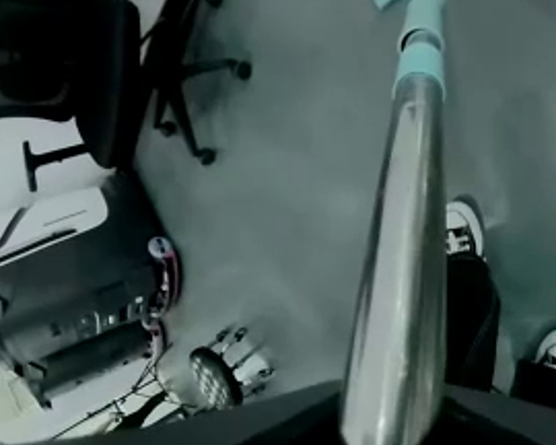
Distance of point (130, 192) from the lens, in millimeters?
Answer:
1930 millimeters
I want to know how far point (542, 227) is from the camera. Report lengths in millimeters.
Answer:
507 millimeters
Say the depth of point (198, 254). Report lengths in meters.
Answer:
1.645 meters
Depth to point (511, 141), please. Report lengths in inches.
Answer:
20.7 inches
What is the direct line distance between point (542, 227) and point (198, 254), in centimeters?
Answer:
149.8 centimeters
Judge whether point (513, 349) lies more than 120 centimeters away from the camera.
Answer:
No
